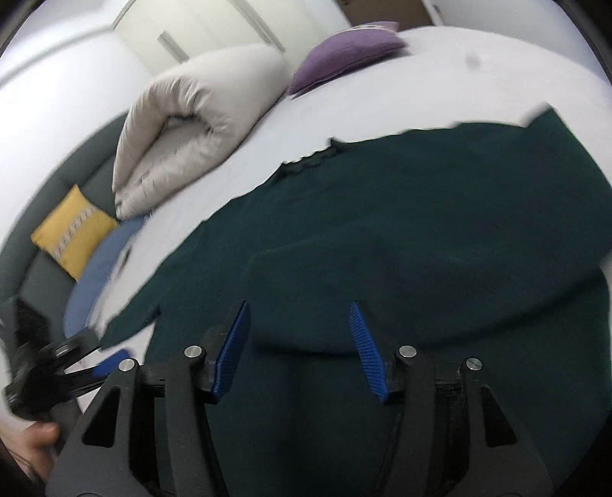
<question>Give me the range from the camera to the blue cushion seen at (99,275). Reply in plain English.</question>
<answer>The z-distance from the camera to the blue cushion seen at (99,275) is 26.4 inches.</answer>
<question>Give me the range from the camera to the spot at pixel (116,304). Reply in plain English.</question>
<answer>The z-distance from the camera to the spot at pixel (116,304) is 17.4 inches.</answer>
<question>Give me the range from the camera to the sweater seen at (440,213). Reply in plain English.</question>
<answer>The z-distance from the camera to the sweater seen at (440,213) is 5.2 inches.</answer>
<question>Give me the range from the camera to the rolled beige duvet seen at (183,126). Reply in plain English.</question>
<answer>The z-distance from the camera to the rolled beige duvet seen at (183,126) is 25.3 inches.</answer>
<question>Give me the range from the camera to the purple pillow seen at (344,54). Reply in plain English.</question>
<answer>The z-distance from the camera to the purple pillow seen at (344,54) is 20.9 inches.</answer>
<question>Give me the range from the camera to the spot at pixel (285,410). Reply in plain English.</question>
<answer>The z-distance from the camera to the spot at pixel (285,410) is 4.3 inches.</answer>
